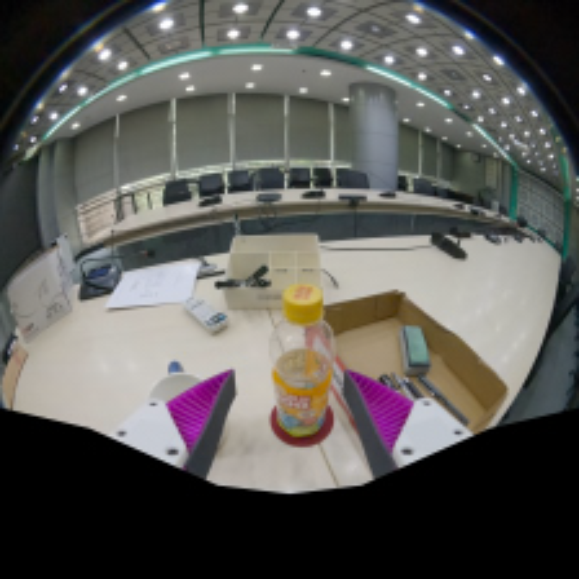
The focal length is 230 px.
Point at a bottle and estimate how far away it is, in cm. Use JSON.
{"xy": [303, 347], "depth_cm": 17.3}
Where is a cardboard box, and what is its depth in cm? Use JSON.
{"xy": [365, 329], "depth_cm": 44.0}
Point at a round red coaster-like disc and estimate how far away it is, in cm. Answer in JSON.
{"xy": [293, 440], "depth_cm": 24.8}
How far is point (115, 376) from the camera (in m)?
0.314
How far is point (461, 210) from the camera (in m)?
2.252
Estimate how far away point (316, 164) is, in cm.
541.0
